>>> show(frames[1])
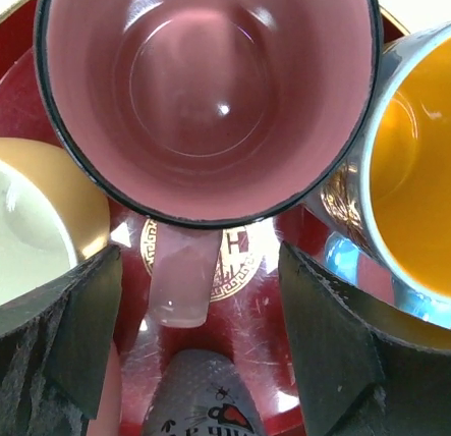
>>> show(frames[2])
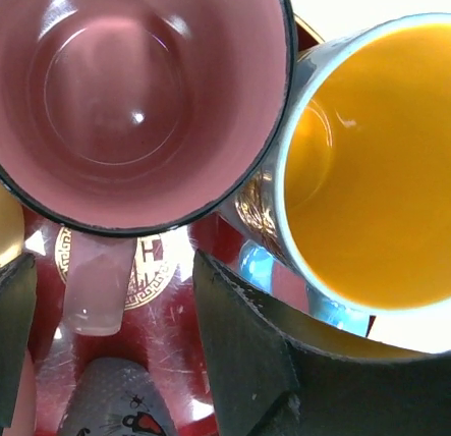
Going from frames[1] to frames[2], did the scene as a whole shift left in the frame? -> yes
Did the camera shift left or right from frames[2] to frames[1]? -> left
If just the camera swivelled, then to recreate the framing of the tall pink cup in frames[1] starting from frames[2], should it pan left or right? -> left
